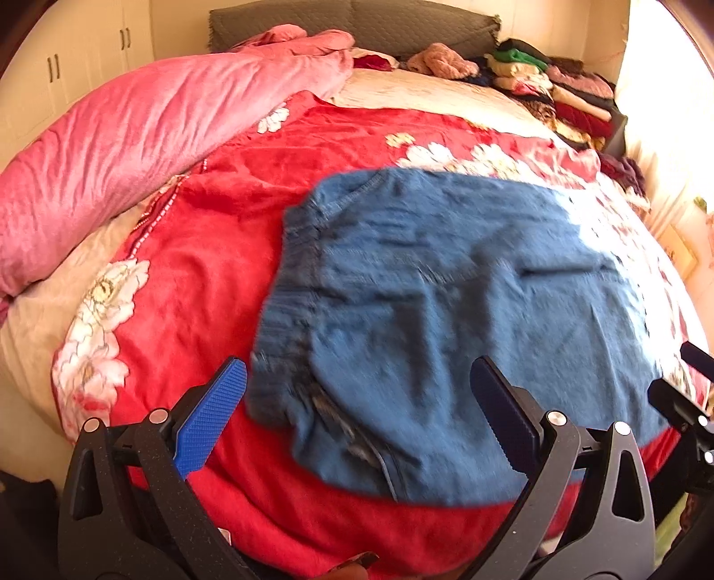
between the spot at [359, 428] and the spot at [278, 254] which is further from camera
Comparing the spot at [359, 428] with the spot at [278, 254], the object at greater depth is the spot at [278, 254].
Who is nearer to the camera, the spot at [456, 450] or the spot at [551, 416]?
Between the spot at [456, 450] and the spot at [551, 416], the lens is nearest to the spot at [551, 416].
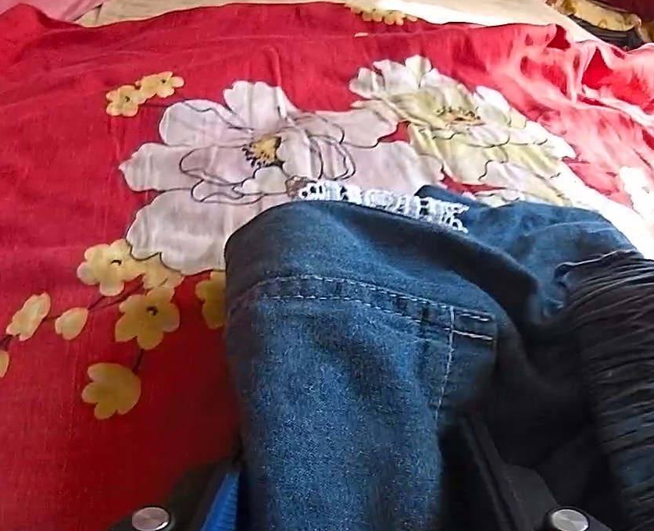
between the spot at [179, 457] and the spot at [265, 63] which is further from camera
Comparing the spot at [179, 457] with the spot at [265, 63], the object at greater depth is the spot at [265, 63].
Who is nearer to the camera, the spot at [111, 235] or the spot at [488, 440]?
Between the spot at [111, 235] and the spot at [488, 440], the lens is nearest to the spot at [488, 440].
